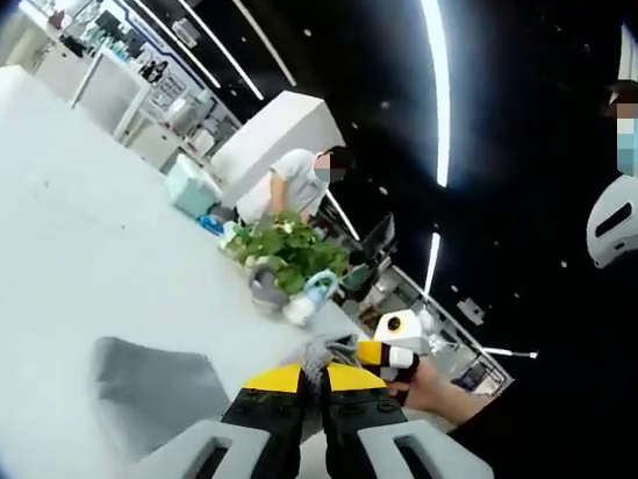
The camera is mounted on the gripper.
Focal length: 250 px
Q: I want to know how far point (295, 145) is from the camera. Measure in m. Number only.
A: 3.40
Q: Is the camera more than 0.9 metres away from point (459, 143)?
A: yep
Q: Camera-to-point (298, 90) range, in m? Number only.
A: 3.62
